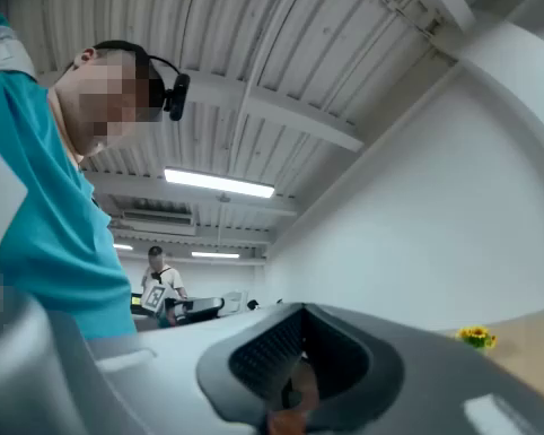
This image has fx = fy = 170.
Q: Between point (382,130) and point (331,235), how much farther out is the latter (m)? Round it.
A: 0.9
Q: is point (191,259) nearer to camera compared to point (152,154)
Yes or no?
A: no
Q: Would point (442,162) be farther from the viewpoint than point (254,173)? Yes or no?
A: no
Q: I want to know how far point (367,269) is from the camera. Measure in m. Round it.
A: 1.6
